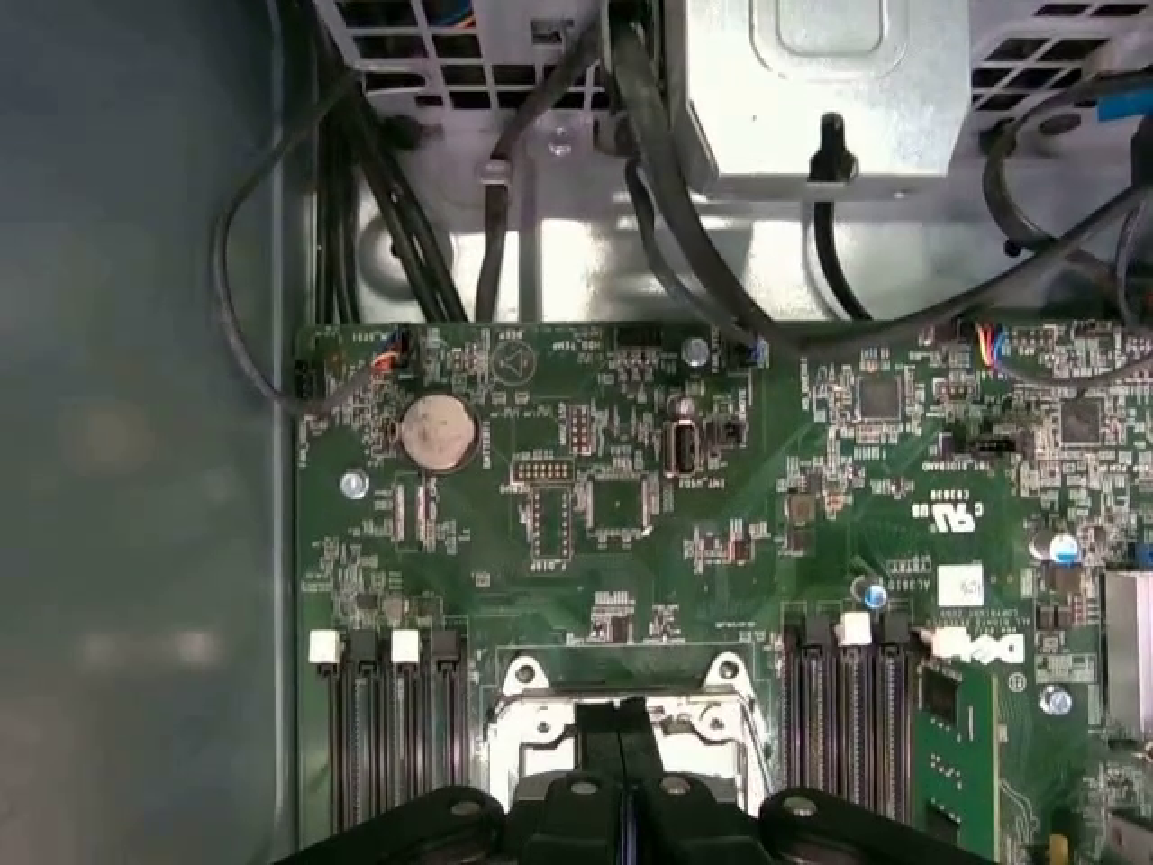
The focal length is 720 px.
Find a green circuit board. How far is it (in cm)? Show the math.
Position in the image: (631, 503)
Opposite edges: (299, 578), (1100, 600)
Apparent size = sqrt((1100 - 299)**2 + (600 - 578)**2) = 801 px
Actual size ~ 22.4 cm
Depth = focal length * actual size / apparent size = 720 * 22.4 / 801 = 20.1 cm
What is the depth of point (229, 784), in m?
0.161
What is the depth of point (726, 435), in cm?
19.7
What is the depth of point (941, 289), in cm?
21.4
